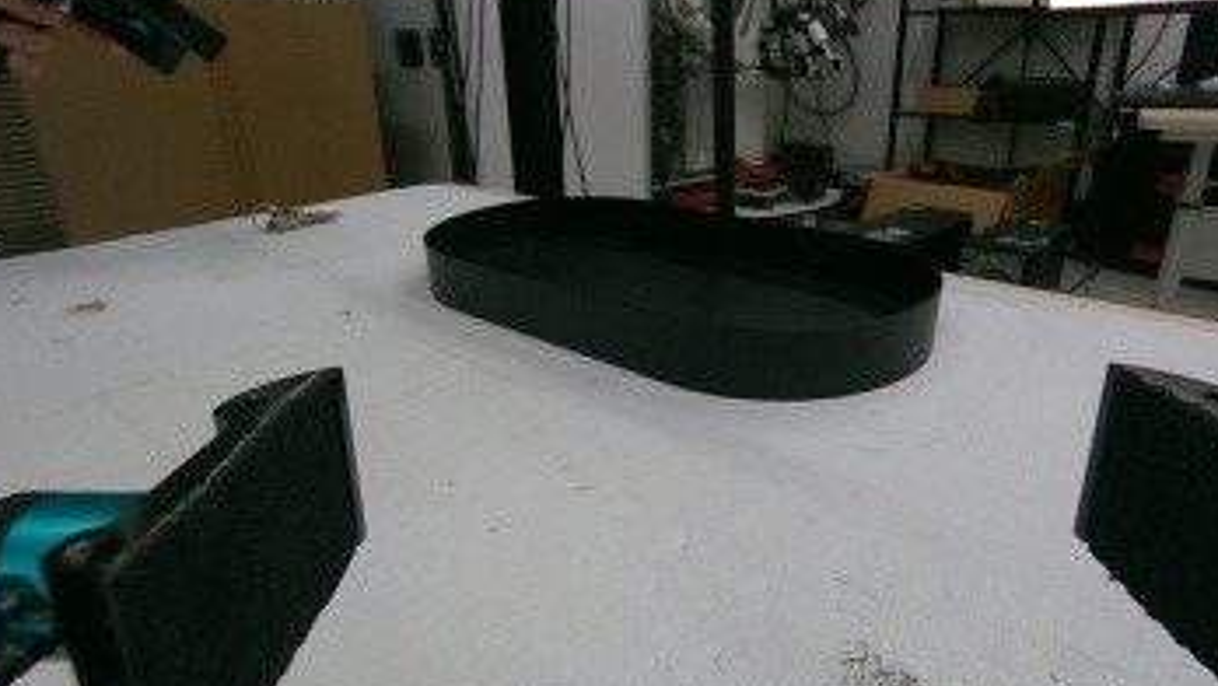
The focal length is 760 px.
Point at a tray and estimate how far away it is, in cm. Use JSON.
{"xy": [754, 278], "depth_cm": 43.1}
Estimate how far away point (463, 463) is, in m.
0.26
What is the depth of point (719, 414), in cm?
28.4
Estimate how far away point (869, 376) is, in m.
0.29
